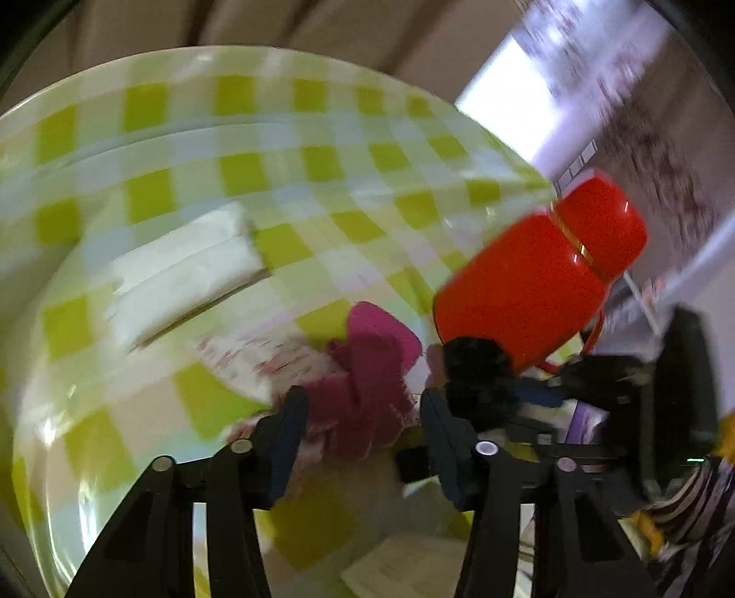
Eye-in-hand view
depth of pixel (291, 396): 97 mm
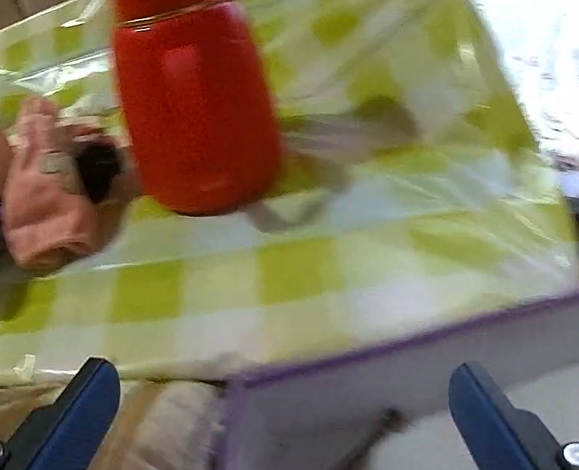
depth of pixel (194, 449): 204 mm
